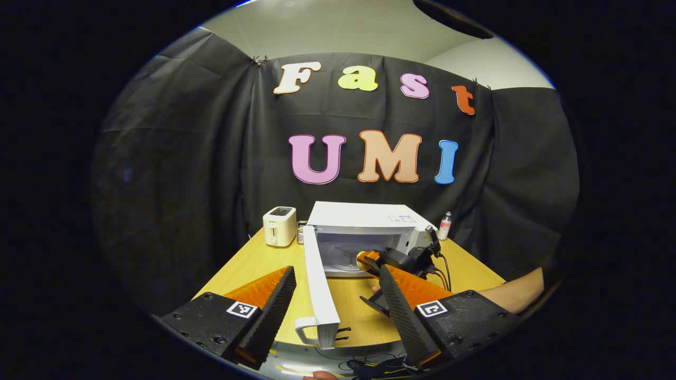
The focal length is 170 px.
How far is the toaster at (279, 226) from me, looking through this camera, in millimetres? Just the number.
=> 661
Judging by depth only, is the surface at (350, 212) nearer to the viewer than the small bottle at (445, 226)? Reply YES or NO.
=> YES.
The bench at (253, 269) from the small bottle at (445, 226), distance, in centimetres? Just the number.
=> 91.9
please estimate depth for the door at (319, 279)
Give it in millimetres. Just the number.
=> 236
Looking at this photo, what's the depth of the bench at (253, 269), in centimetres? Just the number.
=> 50.6
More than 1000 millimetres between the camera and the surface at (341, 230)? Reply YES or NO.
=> NO.
